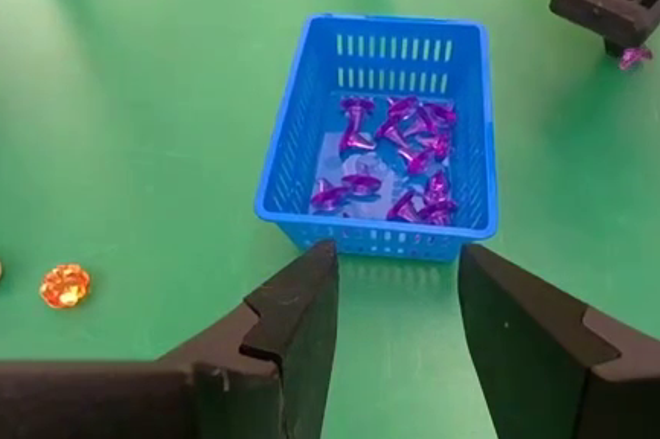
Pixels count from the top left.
Question: If the gripper's lateral error is its position minus the orange trinket's, with leftward positive in the camera view, is that error positive or negative?
Options: negative | positive
Answer: negative

Question: Pushing the orange trinket from its left side in the image, would it travel toward the middle or the edge of the photo?
Options: the edge | the middle
Answer: the middle

